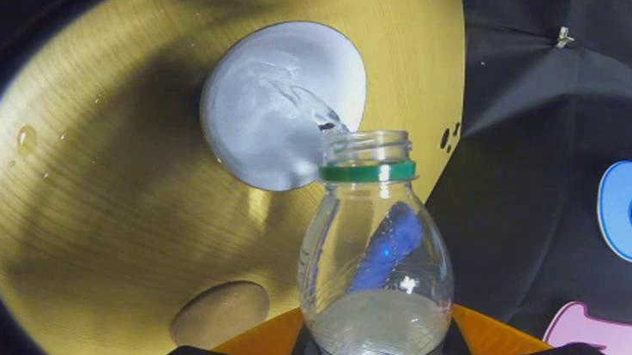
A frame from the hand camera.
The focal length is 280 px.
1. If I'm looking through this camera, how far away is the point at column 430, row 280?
Depth: 8.5 cm.
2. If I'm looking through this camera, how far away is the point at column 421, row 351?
Depth: 8.1 cm.
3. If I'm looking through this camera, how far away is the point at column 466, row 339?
Depth: 7.7 cm.
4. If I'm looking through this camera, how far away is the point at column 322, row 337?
Depth: 9.2 cm.
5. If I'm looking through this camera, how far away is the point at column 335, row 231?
Depth: 9.1 cm.
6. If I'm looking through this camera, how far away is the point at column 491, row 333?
Depth: 7.8 cm.
